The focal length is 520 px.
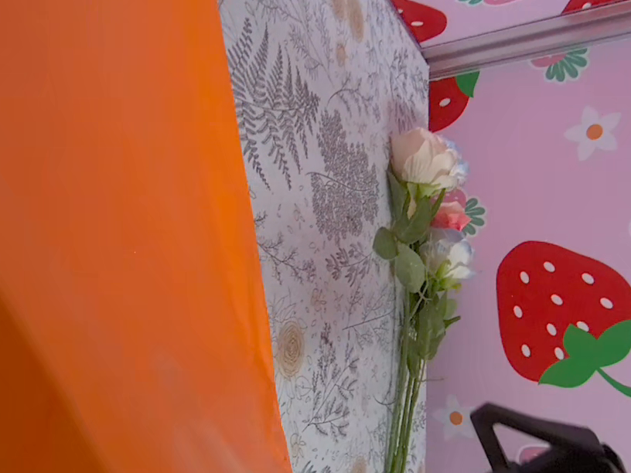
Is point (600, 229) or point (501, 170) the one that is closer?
point (600, 229)

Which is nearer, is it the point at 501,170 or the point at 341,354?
the point at 341,354

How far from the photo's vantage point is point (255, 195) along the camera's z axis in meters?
0.343

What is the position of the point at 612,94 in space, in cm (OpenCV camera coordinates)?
(37.8, -16.3, 70.1)

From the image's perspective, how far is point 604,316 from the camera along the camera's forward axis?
0.669 meters

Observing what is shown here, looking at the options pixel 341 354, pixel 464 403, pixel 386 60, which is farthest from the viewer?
pixel 464 403

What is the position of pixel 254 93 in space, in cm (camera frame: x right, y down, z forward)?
(-4.1, -8.3, 34.8)

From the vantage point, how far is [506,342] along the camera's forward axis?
28.39 inches

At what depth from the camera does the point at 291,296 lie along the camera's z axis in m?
0.380

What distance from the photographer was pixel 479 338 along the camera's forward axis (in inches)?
29.09

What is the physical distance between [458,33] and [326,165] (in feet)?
1.353

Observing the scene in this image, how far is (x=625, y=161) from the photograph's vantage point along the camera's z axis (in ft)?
2.241

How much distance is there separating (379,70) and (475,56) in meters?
0.267

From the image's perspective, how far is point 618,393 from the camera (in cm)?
64.9

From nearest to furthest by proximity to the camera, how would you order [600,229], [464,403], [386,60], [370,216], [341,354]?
1. [341,354]
2. [370,216]
3. [386,60]
4. [600,229]
5. [464,403]

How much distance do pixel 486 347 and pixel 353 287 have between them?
339 millimetres

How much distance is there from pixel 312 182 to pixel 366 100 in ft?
0.503

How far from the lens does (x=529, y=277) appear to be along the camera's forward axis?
718mm

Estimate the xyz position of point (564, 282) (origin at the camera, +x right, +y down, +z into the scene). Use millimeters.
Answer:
(330, 62, 696)

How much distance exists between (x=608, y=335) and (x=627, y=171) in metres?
0.196

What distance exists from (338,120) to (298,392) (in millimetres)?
224

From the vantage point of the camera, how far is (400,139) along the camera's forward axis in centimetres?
58.2
